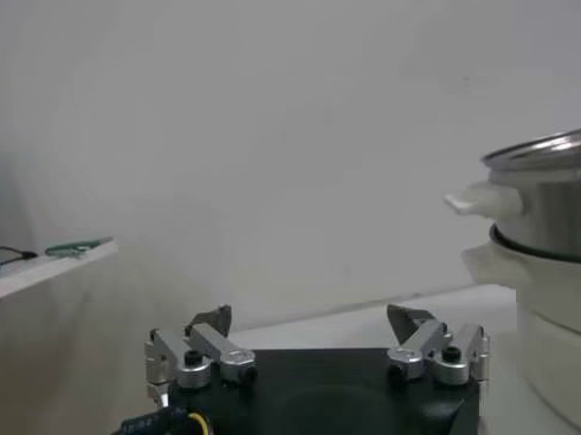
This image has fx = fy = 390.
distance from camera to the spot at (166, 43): 64.9 cm.
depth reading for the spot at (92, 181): 69.8 cm.
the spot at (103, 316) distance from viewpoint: 73.0 cm.
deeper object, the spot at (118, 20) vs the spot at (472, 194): The spot at (118, 20).
